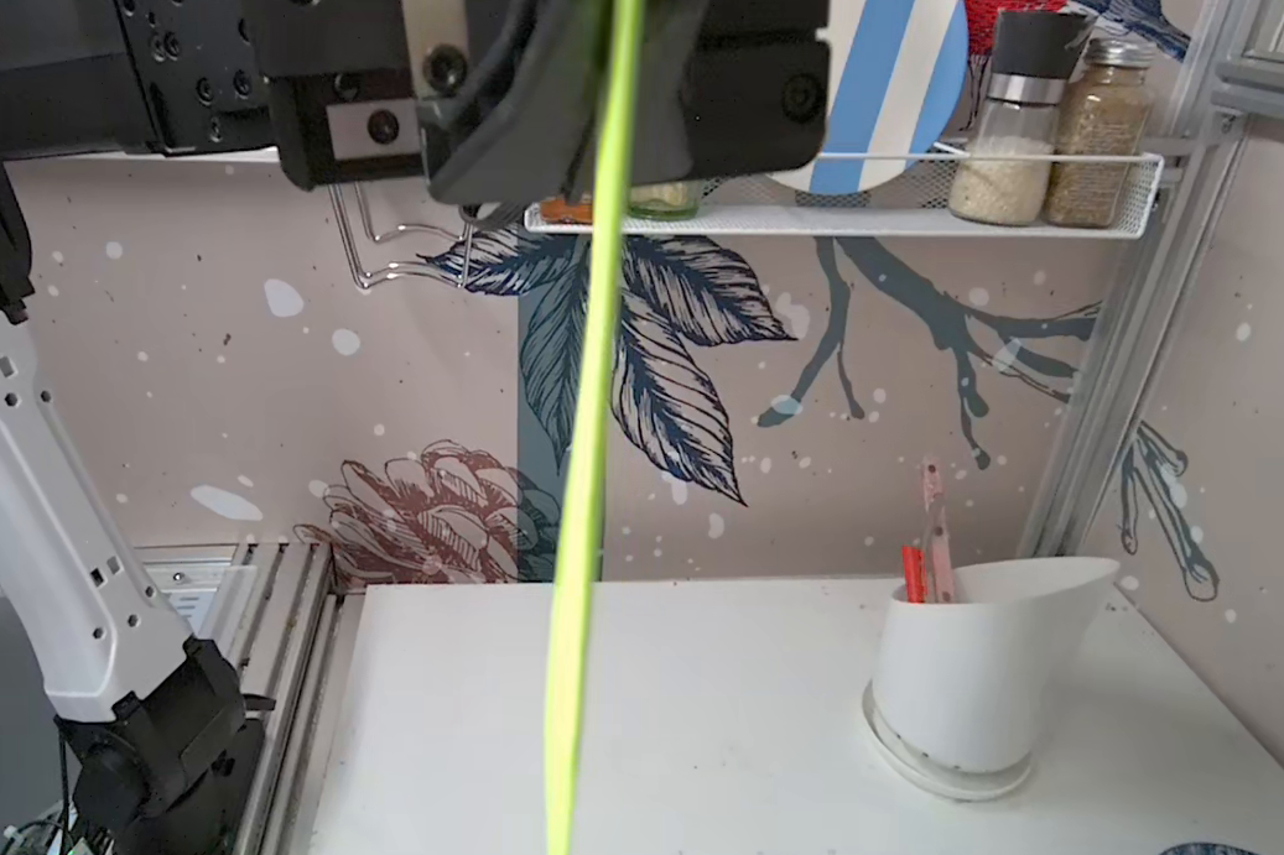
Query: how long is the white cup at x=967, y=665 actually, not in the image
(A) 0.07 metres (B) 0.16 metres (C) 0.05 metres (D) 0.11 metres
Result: (B)
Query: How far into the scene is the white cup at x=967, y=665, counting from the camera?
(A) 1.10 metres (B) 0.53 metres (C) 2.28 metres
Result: (B)
